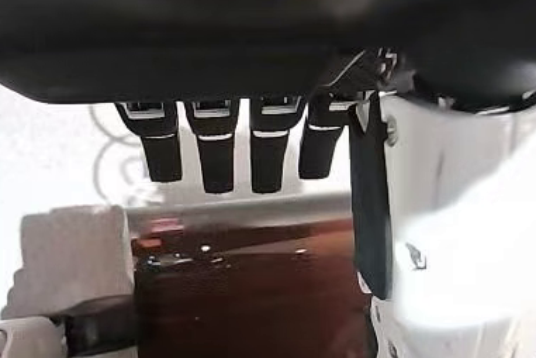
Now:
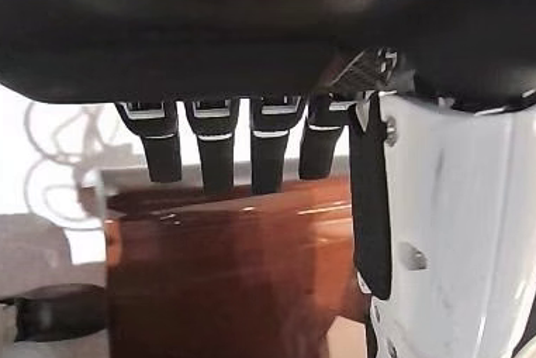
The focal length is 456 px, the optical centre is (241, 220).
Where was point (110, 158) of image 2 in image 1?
hidden
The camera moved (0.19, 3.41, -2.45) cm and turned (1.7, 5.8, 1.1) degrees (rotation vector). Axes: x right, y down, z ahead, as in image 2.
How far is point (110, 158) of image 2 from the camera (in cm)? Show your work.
In image 1: hidden, so can't triangulate
Depth: about 55.2 cm
